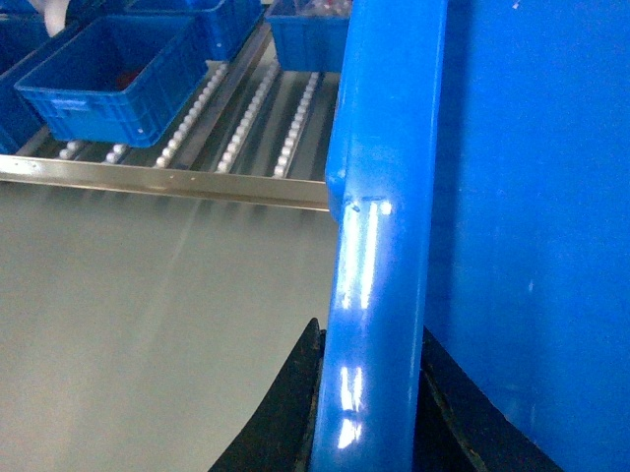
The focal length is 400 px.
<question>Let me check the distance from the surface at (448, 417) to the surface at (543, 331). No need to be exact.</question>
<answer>16 centimetres</answer>
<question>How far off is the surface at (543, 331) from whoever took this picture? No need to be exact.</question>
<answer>20 centimetres</answer>
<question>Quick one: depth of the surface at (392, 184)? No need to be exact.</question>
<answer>7 centimetres</answer>
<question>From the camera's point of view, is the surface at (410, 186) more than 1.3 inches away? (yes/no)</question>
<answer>Yes</answer>
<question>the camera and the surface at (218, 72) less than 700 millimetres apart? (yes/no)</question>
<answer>No</answer>
